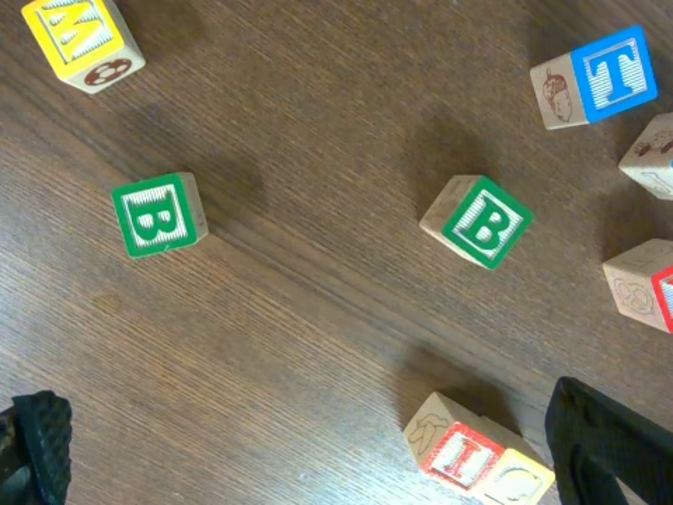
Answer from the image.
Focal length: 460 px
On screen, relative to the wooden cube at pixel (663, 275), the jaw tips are lower.
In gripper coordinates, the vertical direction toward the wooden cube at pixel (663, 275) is down.
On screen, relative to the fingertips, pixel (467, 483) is lower.
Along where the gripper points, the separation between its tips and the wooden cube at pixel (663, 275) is 0.104 metres.
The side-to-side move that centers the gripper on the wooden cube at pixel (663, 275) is 0.164 metres right.
